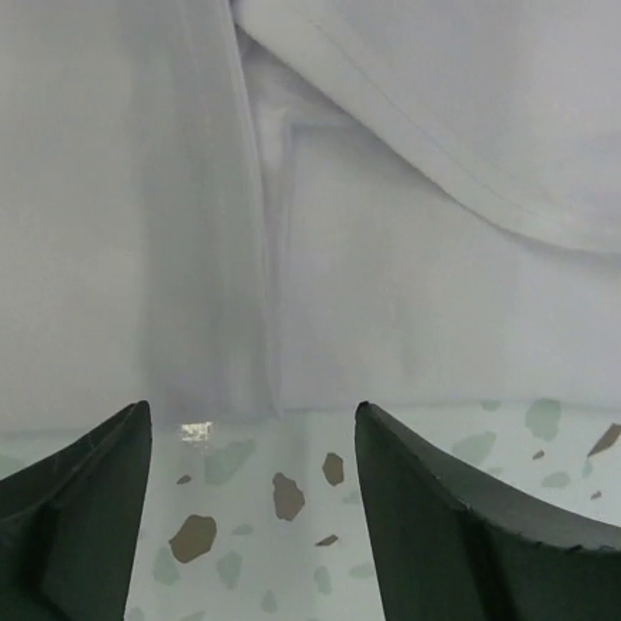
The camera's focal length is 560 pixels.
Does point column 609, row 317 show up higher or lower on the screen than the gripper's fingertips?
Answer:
Higher
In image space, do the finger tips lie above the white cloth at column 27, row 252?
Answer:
No
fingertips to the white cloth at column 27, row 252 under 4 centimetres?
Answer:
No
